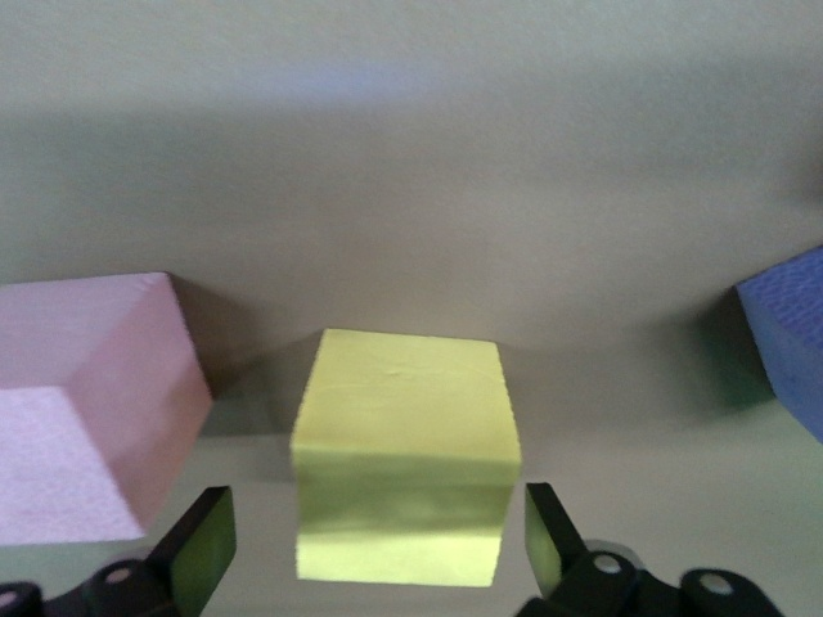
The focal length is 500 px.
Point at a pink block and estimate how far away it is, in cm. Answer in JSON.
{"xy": [90, 399], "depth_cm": 12.8}
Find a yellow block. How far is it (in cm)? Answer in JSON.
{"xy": [401, 444], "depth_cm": 13.3}
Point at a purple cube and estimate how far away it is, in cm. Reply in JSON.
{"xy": [791, 334], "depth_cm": 14.8}
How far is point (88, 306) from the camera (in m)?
0.155
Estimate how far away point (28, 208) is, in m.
0.161
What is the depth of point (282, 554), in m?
0.249
